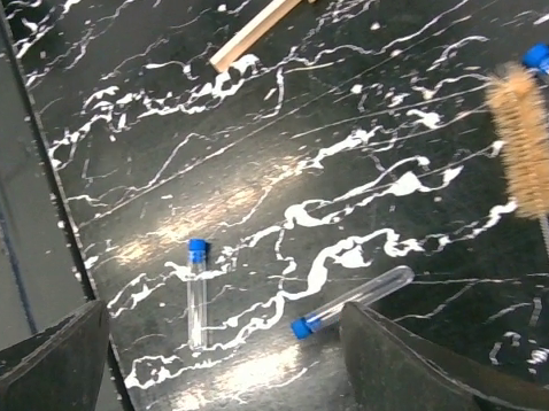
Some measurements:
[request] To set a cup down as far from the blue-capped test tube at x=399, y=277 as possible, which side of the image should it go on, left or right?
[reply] Left
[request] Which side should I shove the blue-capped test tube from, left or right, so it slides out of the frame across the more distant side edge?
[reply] Right
